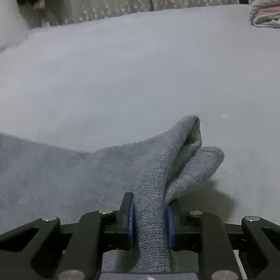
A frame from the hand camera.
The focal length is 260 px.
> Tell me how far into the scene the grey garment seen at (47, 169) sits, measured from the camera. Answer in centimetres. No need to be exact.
Roughly 23 centimetres.
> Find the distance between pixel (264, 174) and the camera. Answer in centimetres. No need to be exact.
Close to 22 centimetres.
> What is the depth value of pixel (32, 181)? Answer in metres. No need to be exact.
About 0.23 metres.
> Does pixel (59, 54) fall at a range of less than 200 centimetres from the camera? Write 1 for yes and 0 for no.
1
